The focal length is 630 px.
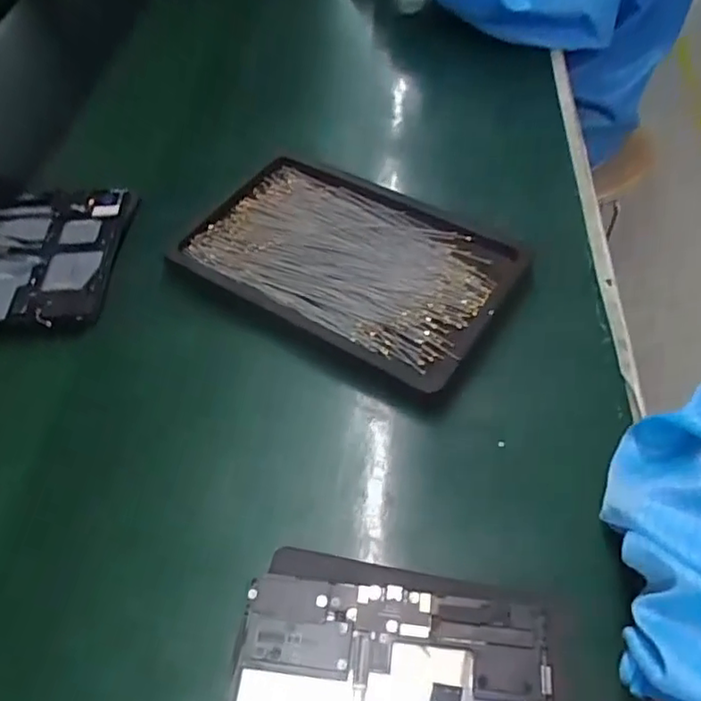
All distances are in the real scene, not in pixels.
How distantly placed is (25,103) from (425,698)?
4.676ft

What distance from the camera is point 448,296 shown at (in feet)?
1.468

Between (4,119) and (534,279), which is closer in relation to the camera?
(534,279)

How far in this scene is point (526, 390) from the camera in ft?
1.343

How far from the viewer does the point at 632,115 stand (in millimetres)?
904

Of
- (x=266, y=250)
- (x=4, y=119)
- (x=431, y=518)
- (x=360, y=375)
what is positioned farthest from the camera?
(x=4, y=119)

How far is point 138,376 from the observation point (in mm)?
448

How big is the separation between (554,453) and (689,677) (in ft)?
0.501

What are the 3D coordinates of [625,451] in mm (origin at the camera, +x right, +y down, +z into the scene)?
(152, 56, 348)

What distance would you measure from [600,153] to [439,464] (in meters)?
0.728

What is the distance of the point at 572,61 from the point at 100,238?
574mm

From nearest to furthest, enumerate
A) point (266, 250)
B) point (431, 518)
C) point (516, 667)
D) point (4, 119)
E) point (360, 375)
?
point (516, 667)
point (431, 518)
point (360, 375)
point (266, 250)
point (4, 119)

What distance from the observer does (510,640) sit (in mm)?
303

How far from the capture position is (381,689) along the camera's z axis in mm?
293

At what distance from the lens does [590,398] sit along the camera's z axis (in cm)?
40.9

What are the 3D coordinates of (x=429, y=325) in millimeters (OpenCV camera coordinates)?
(55, -17, 436)

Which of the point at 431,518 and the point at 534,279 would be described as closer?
the point at 431,518

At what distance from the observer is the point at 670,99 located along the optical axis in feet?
3.051

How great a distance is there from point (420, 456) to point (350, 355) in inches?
3.20

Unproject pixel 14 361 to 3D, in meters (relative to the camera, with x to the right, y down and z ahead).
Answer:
(-0.245, 0.008, 0.459)

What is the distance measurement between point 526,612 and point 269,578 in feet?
0.425

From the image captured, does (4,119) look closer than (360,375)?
No

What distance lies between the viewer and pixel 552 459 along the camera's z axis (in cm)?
38.6
